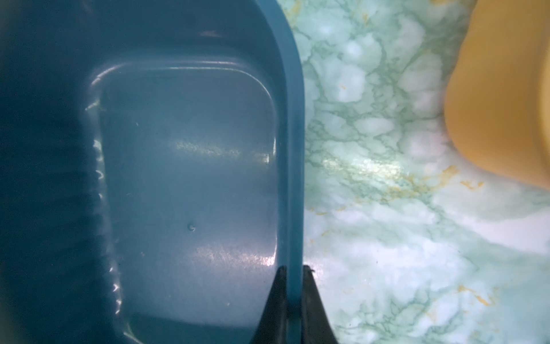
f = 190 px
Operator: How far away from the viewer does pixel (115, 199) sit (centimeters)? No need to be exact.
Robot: 14 cm
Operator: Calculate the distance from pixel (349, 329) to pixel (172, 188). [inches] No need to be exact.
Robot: 7 in
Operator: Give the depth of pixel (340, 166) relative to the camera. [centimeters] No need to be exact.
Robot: 13 cm
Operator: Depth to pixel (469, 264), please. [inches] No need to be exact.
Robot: 5 in
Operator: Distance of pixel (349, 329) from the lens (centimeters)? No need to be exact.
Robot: 15 cm
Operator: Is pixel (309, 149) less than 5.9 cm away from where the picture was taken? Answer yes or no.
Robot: no
